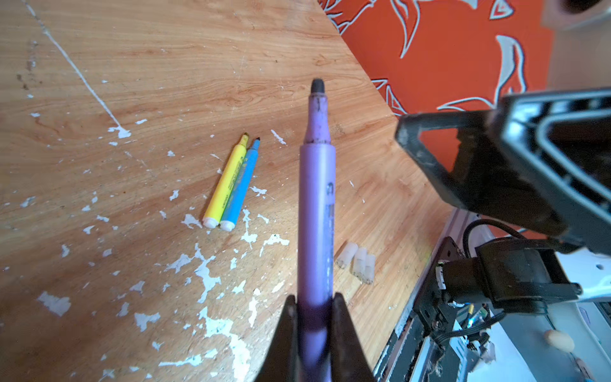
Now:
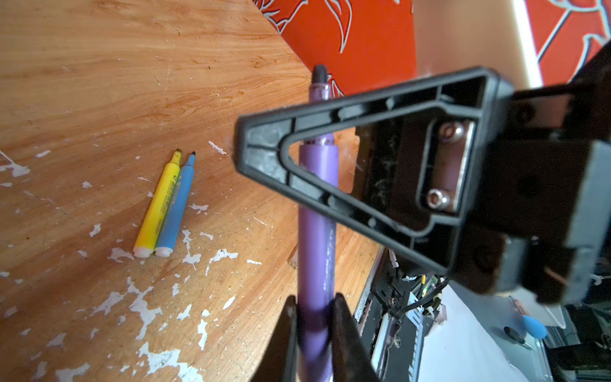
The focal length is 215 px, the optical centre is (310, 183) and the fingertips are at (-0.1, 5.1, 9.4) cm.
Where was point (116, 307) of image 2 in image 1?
[184, 268]
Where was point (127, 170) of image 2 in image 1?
[203, 146]
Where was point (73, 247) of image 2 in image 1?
[156, 207]
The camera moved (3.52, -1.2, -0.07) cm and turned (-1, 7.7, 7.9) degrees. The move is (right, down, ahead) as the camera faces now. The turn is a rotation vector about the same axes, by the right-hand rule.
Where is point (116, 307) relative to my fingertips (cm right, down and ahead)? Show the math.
In image 1: (184, 268)
Lens distortion: small
Without the rotation = (184, 268) rotated by (1, -7.7, -7.9) degrees = (157, 291)
Shift in x = 157 - 116 = 41 px
Pixels from centre = 157 - 310 = -153 px
Depth = (focal length * move right - pixels from centre * move ahead) / shift = (215 * 3.52 - (-153) * (-0.07)) / 41 = (756.8 - 10.71) / 41 = 746.09 / 41 = 18.2 cm
Right of the camera ≈ -16.5 cm
Down from the camera ≈ 9.8 cm
Offset = (right, down, depth) - fingertips = (-16.5, 9.8, 18.2) - (-0.1, 5.1, 9.4) = (-16.4, 4.7, 8.8) cm
Between the fingers? no
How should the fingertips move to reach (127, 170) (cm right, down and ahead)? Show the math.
In image 1: (203, 146)
Lens distortion: small
Without the rotation = (203, 146) rotated by (1, -7.7, -7.9) degrees = (159, 157)
Shift in x = 159 - 127 = 32 px
Pixels from centre = 159 - 310 = -151 px
Depth = (focal length * move right - pixels from centre * move ahead) / shift = (215 * 3.52 - (-151) * (-0.07)) / 32 = (756.8 - 10.57) / 32 = 746.23 / 32 = 23.3 cm
Right of the camera ≈ -20.0 cm
Down from the camera ≈ -1.3 cm
Offset = (right, down, depth) - fingertips = (-20.0, -1.3, 23.3) - (-0.1, 5.1, 9.4) = (-19.9, -6.4, 13.9) cm
Between the fingers? no
